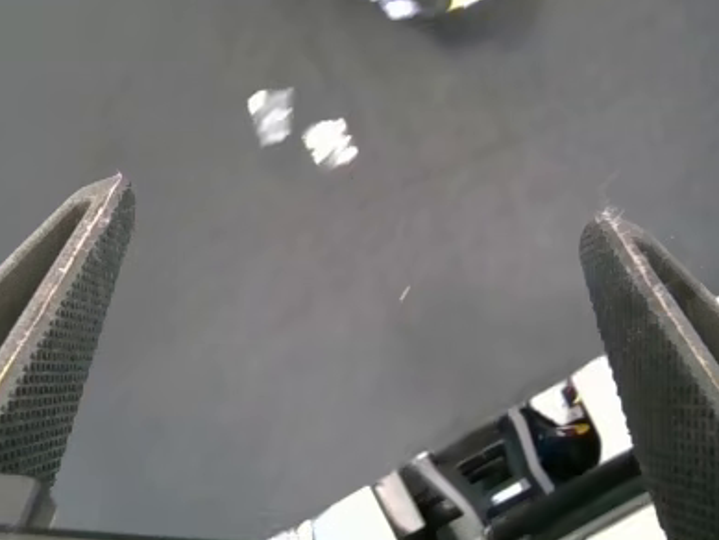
The surface at (239, 256) closer than 0.5m to the lens? (yes/no) Answer: Yes
Need depth of the surface at (525, 182) from the camera. Round it. Answer: ~0.36m
Between the surface at (239, 256) and the surface at (37, 193), how far is it? Round it. Answer: ~0.12m
How much distance lies between the surface at (63, 148) and the surface at (117, 335), point to point? Round it. Answer: ~0.11m
Let me know the depth of the surface at (63, 148). Round it. Answer: ~0.33m
